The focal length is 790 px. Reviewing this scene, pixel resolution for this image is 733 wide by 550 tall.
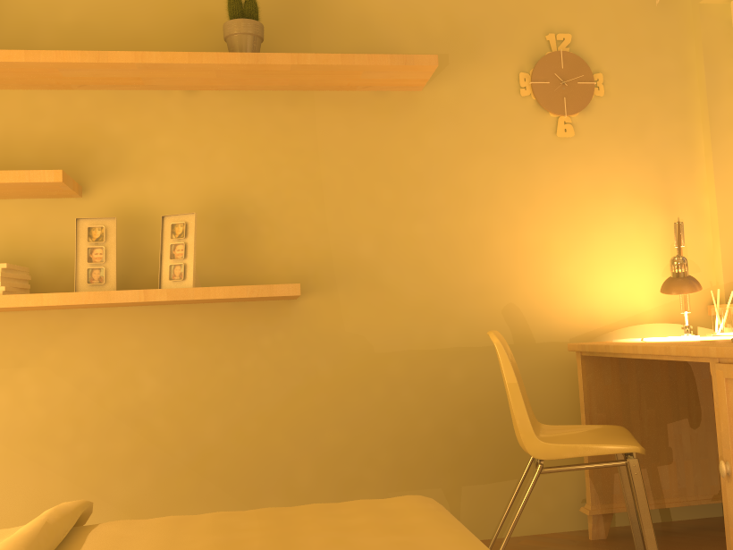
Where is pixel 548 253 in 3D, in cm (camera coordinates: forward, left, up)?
(313, -72, 9)

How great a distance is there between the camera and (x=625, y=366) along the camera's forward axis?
2956 mm

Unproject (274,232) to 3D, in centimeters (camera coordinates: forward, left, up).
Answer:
(298, 34, 16)

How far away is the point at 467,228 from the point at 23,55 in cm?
168

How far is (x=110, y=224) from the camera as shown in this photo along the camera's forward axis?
2.77 metres

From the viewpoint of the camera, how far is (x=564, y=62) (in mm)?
3176

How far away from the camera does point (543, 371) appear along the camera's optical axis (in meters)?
3.09

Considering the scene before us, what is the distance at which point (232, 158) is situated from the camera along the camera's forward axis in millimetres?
2984

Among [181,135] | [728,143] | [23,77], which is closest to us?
[23,77]

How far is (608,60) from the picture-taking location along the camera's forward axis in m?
3.22

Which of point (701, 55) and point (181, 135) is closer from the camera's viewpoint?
point (181, 135)

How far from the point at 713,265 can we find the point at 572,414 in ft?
2.84

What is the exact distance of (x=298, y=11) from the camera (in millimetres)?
3063

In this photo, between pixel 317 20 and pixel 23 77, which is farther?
pixel 317 20

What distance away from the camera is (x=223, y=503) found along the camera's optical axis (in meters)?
2.89

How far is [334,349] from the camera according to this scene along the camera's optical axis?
2.98 metres

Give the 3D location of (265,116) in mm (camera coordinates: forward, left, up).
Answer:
(3013, 385, 601)

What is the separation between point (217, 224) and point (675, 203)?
1845 mm

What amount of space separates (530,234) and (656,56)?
3.12ft

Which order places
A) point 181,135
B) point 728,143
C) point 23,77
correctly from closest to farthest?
point 23,77, point 181,135, point 728,143

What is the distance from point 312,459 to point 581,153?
160cm

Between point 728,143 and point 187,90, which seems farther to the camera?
point 728,143

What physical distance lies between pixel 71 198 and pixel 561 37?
2.01 meters
